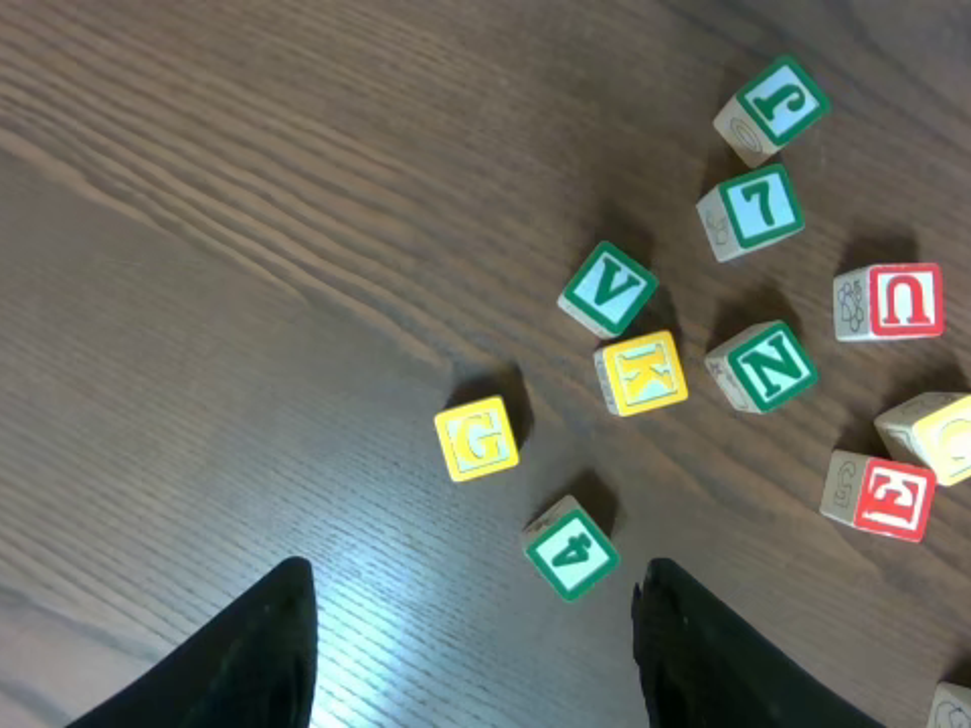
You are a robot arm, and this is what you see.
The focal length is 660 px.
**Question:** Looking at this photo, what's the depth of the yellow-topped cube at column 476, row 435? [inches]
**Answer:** 10.9 inches.

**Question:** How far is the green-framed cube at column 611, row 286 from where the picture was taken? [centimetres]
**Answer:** 27.7 centimetres.

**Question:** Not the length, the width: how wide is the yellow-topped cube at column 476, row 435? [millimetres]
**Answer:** 29 millimetres.

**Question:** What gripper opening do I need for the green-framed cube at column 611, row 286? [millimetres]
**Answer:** 31 millimetres.

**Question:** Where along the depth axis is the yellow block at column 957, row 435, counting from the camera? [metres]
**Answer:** 0.268 metres.

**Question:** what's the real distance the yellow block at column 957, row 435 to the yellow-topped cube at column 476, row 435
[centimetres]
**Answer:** 19.9 centimetres.

